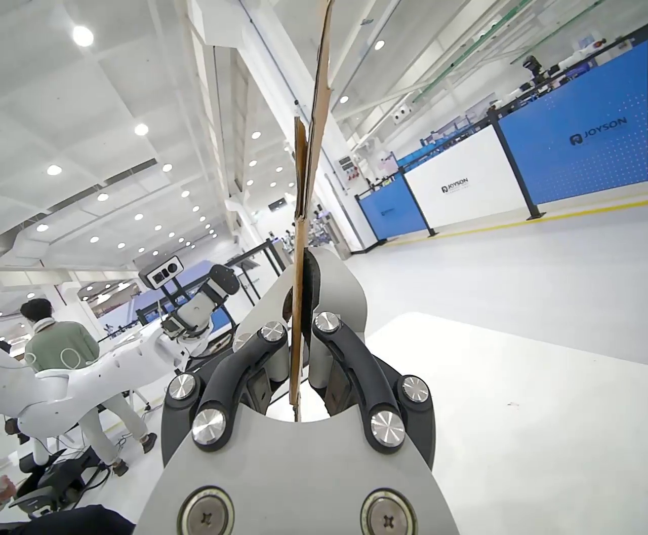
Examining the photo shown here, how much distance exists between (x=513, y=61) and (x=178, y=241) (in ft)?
24.984

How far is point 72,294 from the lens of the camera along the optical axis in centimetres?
504.8

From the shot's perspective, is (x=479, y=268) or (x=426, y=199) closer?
(x=479, y=268)

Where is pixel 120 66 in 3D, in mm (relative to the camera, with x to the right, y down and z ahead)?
(-2178, -2308, 2658)

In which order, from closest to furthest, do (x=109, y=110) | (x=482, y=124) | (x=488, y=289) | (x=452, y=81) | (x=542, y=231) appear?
(x=488, y=289), (x=542, y=231), (x=482, y=124), (x=109, y=110), (x=452, y=81)

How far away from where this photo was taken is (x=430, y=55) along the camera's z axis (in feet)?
14.486

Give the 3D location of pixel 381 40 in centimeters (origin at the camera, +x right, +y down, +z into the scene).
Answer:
(131.6, -406.2, 413.6)

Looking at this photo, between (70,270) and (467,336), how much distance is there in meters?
7.190

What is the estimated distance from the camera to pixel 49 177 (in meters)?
3.241

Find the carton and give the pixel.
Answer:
(303,201)

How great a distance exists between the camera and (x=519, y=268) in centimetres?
183.1

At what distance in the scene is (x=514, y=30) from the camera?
3444 millimetres

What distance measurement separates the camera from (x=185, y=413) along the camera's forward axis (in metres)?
0.068

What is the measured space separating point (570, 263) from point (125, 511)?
3.524m

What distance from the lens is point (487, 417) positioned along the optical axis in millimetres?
323

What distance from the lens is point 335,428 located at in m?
0.062

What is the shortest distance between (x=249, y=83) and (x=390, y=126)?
3.282 metres

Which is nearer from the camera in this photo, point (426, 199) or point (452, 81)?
point (426, 199)
